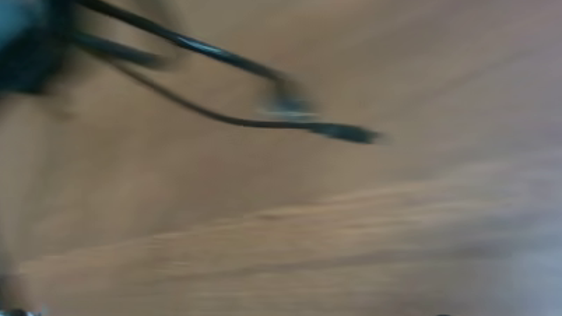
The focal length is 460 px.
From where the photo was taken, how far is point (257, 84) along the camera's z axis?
70.6cm

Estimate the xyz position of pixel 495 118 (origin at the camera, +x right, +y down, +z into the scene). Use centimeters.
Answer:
(20.4, -3.8, 45.4)

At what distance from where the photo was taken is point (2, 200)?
0.971 meters

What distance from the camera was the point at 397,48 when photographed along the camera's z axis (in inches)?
22.49

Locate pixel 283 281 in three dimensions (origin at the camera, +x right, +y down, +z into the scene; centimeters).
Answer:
(0.1, 13.9, 50.9)

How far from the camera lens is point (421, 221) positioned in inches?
17.69

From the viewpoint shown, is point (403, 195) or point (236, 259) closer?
point (403, 195)

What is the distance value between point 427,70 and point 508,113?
10.9 centimetres

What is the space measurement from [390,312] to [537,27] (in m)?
0.315

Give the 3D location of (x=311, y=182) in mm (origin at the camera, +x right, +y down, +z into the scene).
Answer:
(35, 30, 553)

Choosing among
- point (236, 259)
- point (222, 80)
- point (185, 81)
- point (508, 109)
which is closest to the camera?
point (508, 109)

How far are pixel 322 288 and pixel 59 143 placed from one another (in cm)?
88.2

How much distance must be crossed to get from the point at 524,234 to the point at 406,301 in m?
0.115

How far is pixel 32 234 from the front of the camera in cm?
95.2

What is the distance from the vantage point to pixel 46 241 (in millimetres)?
899

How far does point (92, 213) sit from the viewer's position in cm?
83.6

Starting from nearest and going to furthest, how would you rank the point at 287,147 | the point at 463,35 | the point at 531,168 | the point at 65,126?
the point at 531,168
the point at 463,35
the point at 287,147
the point at 65,126

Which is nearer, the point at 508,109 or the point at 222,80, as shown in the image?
the point at 508,109

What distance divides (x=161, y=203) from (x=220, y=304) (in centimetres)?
23.0

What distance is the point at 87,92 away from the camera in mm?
1048

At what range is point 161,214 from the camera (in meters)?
0.702

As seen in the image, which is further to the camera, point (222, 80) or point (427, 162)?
point (222, 80)

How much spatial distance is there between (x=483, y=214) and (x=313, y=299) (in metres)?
0.184
